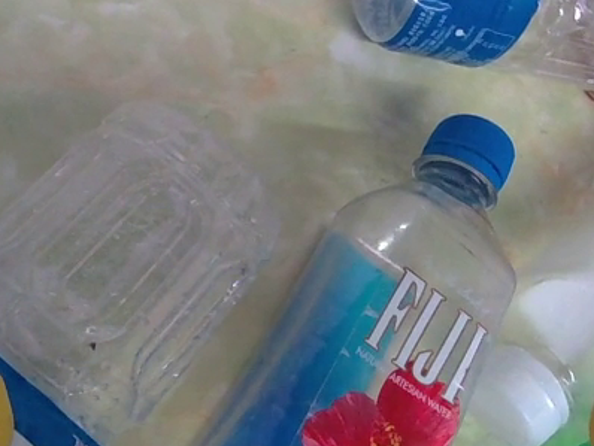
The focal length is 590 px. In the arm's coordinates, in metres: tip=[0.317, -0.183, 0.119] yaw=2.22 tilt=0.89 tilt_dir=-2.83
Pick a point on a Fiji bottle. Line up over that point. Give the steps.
Fiji bottle: pixel (367, 379)
Spot straight below the gripper: (179, 370)
Error right in the image ≈ 0.039 m
Error up in the image ≈ -0.002 m
Image right, in the arm's axes = (cos(yaw), sin(yaw)) = (cos(2.22), sin(2.22)) = (-0.605, 0.797)
Image up, in the arm's axes = (-sin(yaw), cos(yaw)) = (-0.797, -0.605)
Move = error right * image right + error up * image up = 0.039 * (-0.605, 0.797) + (-0.002) * (-0.797, -0.605) = (-0.022, 0.032) m
Target = tip + move = (0.317, -0.183) + (-0.022, 0.032) = (0.295, -0.151) m
Distance to move = sqrt((-0.022)^2 + 0.032^2) = 0.039 m
Lined up to begin with (within 0.02 m)? 0.039 >= 0.02, so no
